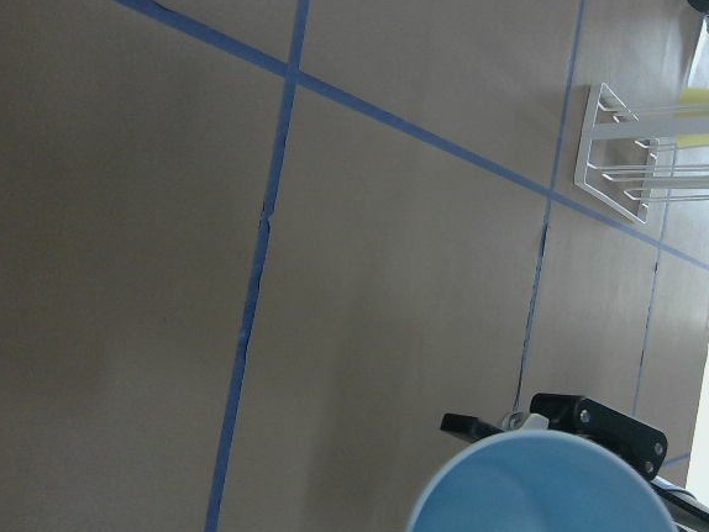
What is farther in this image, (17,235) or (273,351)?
(273,351)

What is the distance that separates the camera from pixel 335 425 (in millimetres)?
467

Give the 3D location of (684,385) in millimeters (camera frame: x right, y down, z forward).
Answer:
(666, 242, 1147)

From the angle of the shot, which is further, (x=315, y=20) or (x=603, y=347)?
(x=603, y=347)

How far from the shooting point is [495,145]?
0.585 metres

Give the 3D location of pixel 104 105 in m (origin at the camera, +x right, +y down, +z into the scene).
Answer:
(-0.137, -0.088, 0.317)

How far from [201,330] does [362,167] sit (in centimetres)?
18.1

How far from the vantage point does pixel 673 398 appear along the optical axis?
1102 millimetres

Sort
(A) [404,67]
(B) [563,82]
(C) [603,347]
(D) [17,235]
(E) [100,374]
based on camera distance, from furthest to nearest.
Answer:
1. (C) [603,347]
2. (B) [563,82]
3. (A) [404,67]
4. (E) [100,374]
5. (D) [17,235]

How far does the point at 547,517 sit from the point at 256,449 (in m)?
0.219

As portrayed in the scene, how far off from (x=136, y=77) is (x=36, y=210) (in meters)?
0.093

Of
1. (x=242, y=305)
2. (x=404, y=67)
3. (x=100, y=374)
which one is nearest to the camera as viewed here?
(x=100, y=374)

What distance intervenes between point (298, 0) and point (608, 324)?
2.161ft

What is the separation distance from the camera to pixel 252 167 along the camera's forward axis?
0.387 meters

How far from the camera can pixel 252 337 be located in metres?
0.402

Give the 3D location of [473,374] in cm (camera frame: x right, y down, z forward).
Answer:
(12.5, 11.4, 60.2)

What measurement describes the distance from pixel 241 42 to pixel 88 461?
0.271 meters

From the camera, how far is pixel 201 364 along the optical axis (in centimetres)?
37.6

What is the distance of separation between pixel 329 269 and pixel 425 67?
20.0cm

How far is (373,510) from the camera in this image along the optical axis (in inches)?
20.17

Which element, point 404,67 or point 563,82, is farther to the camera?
point 563,82

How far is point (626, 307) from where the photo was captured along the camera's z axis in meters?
0.880

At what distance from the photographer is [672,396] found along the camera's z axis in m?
1.094
